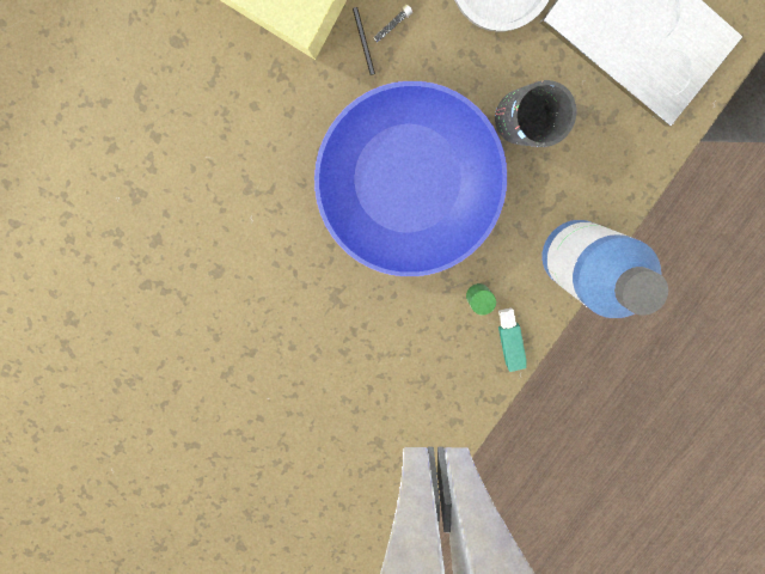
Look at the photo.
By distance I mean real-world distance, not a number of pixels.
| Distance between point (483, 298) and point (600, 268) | 109 mm |
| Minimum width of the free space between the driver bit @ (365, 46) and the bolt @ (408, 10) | 6 mm |
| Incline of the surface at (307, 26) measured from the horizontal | 0° |
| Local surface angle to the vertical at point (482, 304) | 90° |
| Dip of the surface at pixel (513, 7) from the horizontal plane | 0° |
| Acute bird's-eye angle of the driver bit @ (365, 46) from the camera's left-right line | 74° |
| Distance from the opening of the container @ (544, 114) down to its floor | 59 mm |
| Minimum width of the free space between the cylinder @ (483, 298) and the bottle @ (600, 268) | 51 mm |
